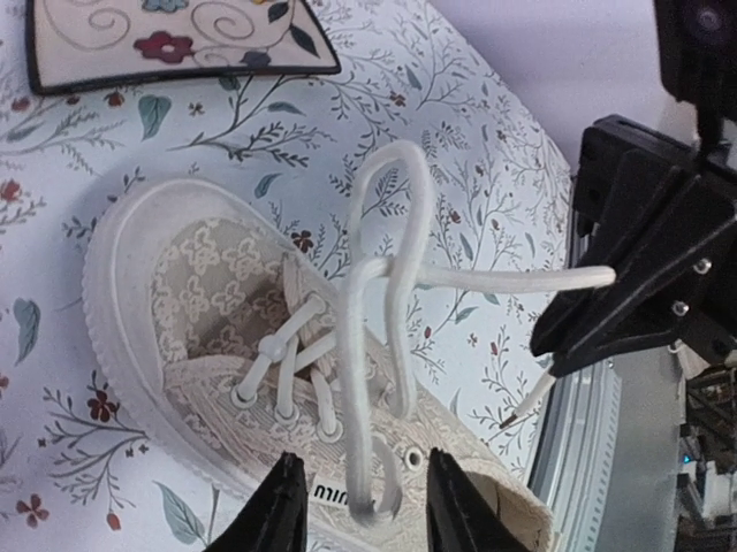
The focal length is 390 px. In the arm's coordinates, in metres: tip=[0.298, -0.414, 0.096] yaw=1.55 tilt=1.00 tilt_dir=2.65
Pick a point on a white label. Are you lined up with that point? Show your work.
White label: at (326, 493)
Where the gripper would land if it went straight down: (366, 469)
Gap right in the image ≈ -0.019 m
Gap up in the image ≈ -0.003 m
Image right, in the arm's axes = (cos(yaw), sin(yaw)) = (cos(1.55), sin(1.55)) = (0.021, 1.000)
Image up, in the arm's axes = (-sin(yaw), cos(yaw)) = (-1.000, 0.021)
Move = gap right × image right + gap up × image up = -0.019 × (0.021, 1.000) + (-0.003) × (-1.000, 0.021) = (0.003, -0.019) m
Target = tip + move = (0.298, -0.414) + (0.003, -0.019) = (0.301, -0.433) m
Distance to move = √(0.003² + (-0.019)²) = 0.019 m
Lined up (within 0.02 m)? 0.019 < 0.02, so yes
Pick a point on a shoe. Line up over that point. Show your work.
Shoe: at (219, 344)
Where the gripper would land if it went straight down: (366, 469)
Gap right in the image ≈ -0.026 m
Gap up in the image ≈ 0.040 m
Image right, in the arm's axes = (cos(yaw), sin(yaw)) = (cos(1.55), sin(1.55)) = (0.021, 1.000)
Image up, in the arm's axes = (-sin(yaw), cos(yaw)) = (-1.000, 0.021)
Move = gap right × image right + gap up × image up = -0.026 × (0.021, 1.000) + 0.040 × (-1.000, 0.021) = (-0.041, -0.025) m
Target = tip + move = (0.298, -0.414) + (-0.041, -0.025) = (0.257, -0.439) m
Distance to move = √((-0.041)² + (-0.025)²) = 0.048 m
Lined up before the move (within 0.02 m)? 0.048 ≥ 0.02, so no
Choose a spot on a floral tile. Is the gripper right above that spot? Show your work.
Floral tile: at (88, 45)
Where the gripper would land if it went straight down: (366, 469)
Gap right in the image ≈ -0.136 m
Gap up in the image ≈ 0.191 m
Image right, in the arm's axes = (cos(yaw), sin(yaw)) = (cos(1.55), sin(1.55)) = (0.021, 1.000)
Image up, in the arm's axes = (-sin(yaw), cos(yaw)) = (-1.000, 0.021)
Move = gap right × image right + gap up × image up = -0.136 × (0.021, 1.000) + 0.191 × (-1.000, 0.021) = (-0.194, -0.132) m
Target = tip + move = (0.298, -0.414) + (-0.194, -0.132) = (0.104, -0.546) m
Distance to move = √((-0.194)² + (-0.132)²) = 0.235 m
Lined up (within 0.02 m)? 0.235 ≥ 0.02, so no
